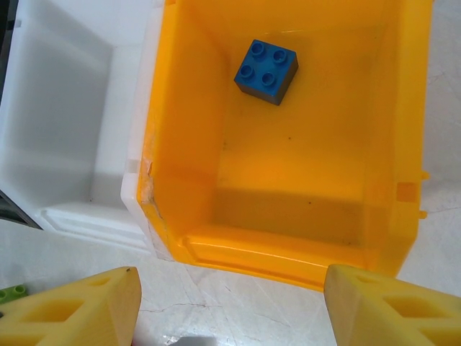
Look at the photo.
Should the robot move its gripper left or right to line up with the orange bin located at x=273, y=246?
right
If the gripper wants to line up with the white bin located at x=65, y=122, which way should it move laterally?
left
For the orange bin located at x=273, y=246 to reach the white bin located at x=65, y=122, which depth direction relative to the camera is needed: farther or closer?
farther
Would the blue brick located at x=266, y=71 come within reach after the fingertips travel 9 cm straight toward it? Write 1 for yes and 0 for no.
0
